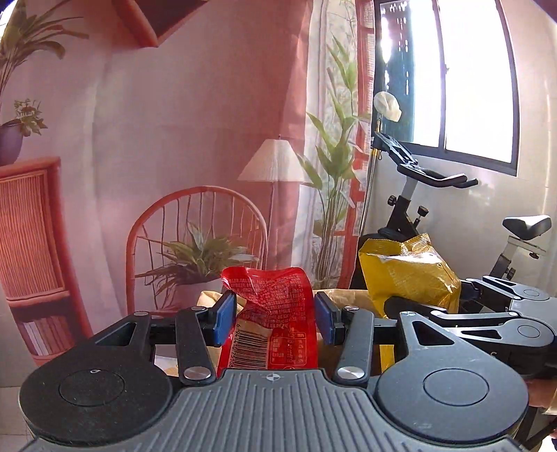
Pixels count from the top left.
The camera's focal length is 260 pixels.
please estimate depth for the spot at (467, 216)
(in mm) 1055
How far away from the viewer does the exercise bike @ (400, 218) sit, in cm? 115.9
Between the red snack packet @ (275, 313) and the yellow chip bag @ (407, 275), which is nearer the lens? red snack packet
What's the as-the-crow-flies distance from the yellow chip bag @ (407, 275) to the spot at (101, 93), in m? 0.582
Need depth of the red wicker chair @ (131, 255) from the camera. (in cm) 52.7
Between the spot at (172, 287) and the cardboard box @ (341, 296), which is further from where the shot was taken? spot at (172, 287)
